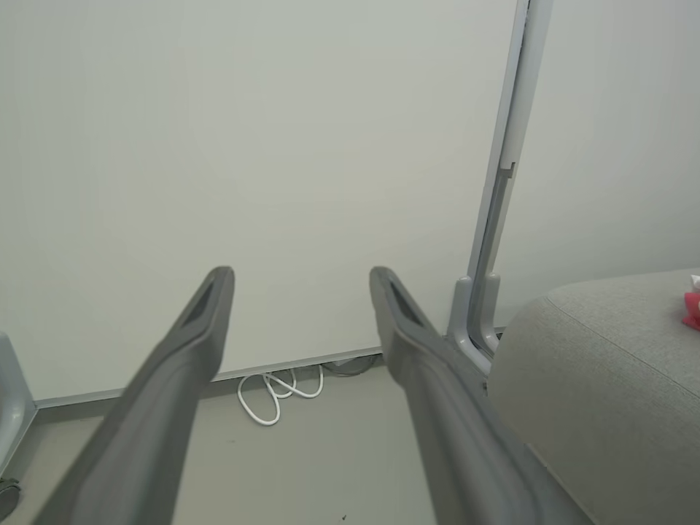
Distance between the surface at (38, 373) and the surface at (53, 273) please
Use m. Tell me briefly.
About 0.219 meters, straight-line.
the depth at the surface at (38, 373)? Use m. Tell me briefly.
That's 0.612 meters.
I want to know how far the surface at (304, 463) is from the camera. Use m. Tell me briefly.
0.662 meters from the camera.
